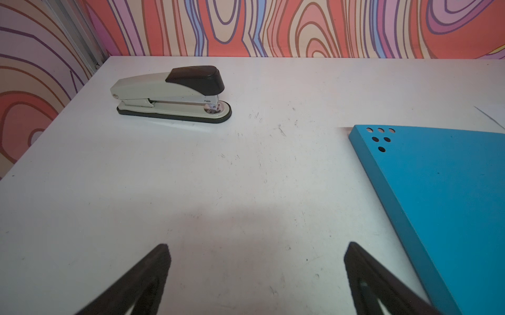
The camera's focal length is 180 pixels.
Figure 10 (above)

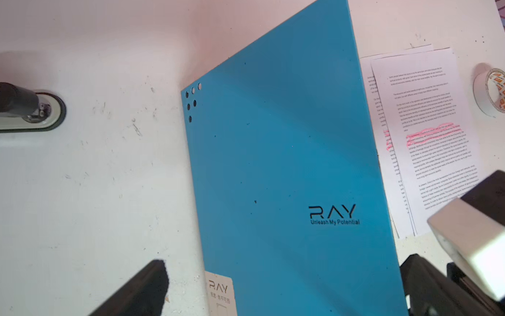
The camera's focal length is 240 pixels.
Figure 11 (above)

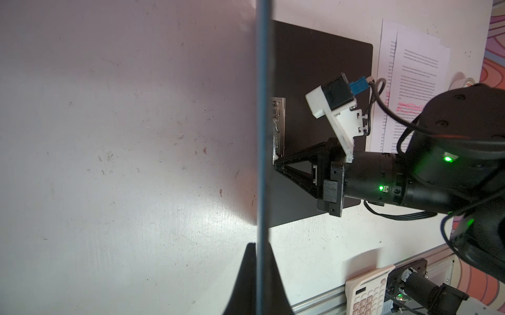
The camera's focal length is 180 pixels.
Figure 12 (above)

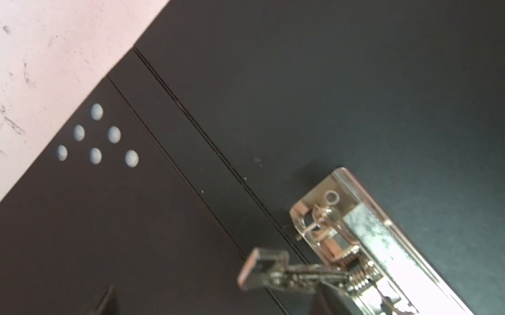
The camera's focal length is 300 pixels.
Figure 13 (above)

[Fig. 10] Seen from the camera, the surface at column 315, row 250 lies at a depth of 15.5cm.
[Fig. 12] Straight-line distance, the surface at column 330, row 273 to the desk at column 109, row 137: 46.0cm.
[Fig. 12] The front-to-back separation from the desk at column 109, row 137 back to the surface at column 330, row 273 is 17.9cm.
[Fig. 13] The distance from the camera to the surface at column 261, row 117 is 13.0cm.
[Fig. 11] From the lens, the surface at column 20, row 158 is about 30.9cm away.
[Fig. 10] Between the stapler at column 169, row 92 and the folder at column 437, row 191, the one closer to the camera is the folder.
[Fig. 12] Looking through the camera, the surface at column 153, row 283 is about 24.4cm away.
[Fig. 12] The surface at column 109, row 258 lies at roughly 22.0cm from the camera.
